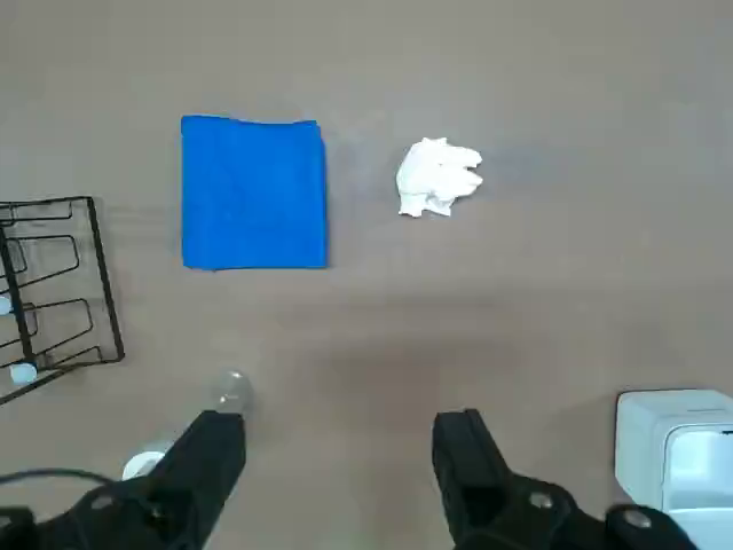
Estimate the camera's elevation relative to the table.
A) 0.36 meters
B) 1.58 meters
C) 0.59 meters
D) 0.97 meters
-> C) 0.59 meters
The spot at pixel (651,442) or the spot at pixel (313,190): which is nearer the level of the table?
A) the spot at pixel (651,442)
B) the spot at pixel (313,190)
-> B) the spot at pixel (313,190)
